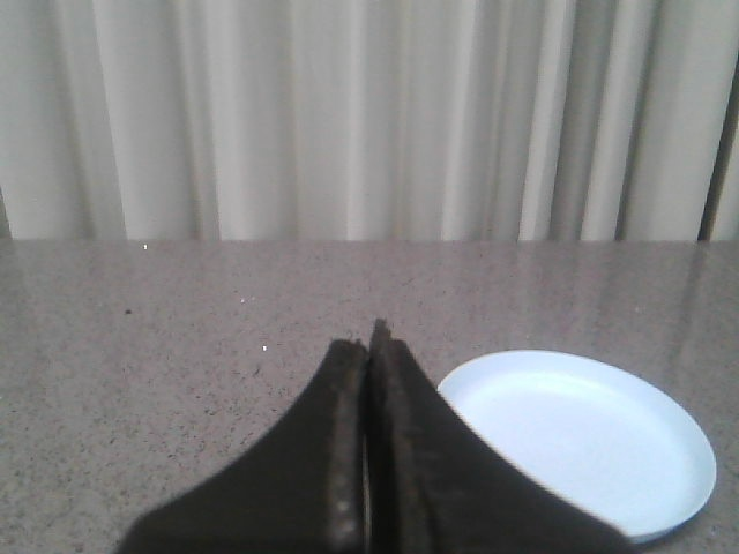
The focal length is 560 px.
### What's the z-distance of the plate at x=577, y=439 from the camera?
41.3 cm

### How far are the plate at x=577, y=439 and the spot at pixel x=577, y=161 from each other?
45.3 cm

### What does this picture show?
It shows a dark gripper in front of a white plate on a speckled surface, with a pale, curtain-like backdrop behind.

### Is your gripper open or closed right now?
It looks closed.

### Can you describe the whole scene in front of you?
A round white plate sits on the right side of a speckled, brownish-grey surface. Pale vertical folds that look like a curtain fill the background. My dark gripper reaches in from the bottom of the view, partly in front of the plate.

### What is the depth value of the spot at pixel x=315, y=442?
7.7 cm

